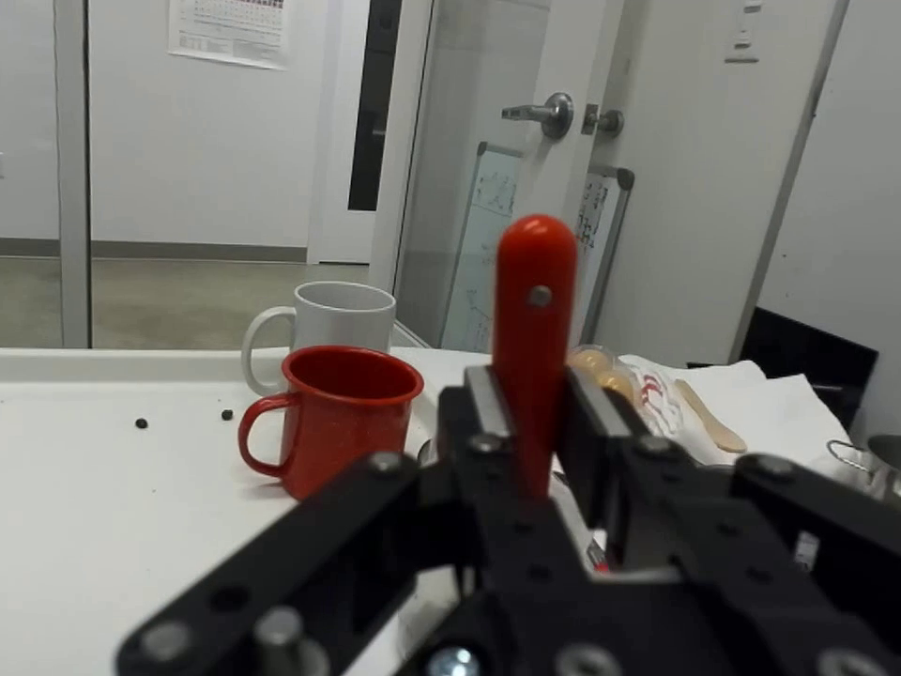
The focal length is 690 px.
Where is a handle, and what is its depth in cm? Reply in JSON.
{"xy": [245, 364], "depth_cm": 52.5}
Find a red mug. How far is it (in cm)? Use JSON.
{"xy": [349, 369], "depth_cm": 46.8}
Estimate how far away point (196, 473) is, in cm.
44.0
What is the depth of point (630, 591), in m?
0.09
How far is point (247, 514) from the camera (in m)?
0.41
